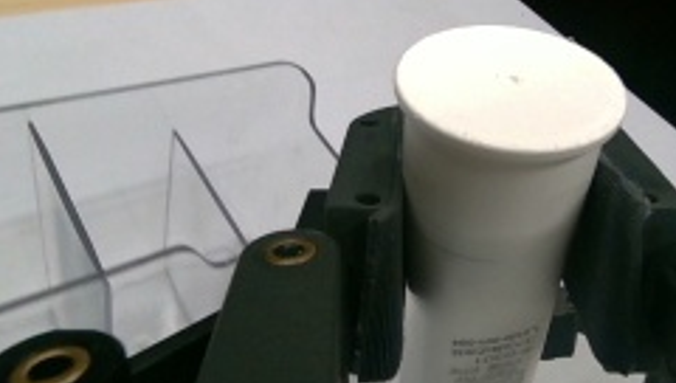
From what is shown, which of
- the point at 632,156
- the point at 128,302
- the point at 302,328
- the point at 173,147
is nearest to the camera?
the point at 302,328

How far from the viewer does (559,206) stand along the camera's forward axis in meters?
0.081

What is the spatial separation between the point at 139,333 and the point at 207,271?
25mm

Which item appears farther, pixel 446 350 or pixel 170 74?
pixel 170 74

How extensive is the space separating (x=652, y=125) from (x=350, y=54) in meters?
0.237

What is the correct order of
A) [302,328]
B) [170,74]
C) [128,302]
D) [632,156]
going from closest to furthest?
[302,328], [632,156], [128,302], [170,74]

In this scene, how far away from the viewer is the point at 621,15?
87.3 centimetres

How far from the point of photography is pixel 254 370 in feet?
0.197

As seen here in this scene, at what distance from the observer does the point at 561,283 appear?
0.327 feet

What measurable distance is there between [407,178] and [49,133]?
0.448ft

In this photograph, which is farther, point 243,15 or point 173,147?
point 243,15

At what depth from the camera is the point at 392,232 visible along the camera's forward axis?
0.272 feet

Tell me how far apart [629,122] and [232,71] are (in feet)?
1.102

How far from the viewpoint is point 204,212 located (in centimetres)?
20.8

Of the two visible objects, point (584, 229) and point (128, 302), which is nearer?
point (584, 229)

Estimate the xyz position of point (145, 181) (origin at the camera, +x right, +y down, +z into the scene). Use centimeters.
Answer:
(-6.4, -0.4, 22.2)

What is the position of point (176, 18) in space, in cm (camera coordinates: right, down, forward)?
(-9.8, -10.7, 38.9)

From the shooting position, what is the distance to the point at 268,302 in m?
0.069

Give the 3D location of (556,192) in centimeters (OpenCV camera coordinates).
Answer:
(2.9, 0.0, 7.9)

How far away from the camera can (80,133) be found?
7.68 inches

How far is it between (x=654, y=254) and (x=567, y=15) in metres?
0.989

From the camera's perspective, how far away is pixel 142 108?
0.661ft

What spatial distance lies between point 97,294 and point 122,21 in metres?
0.265
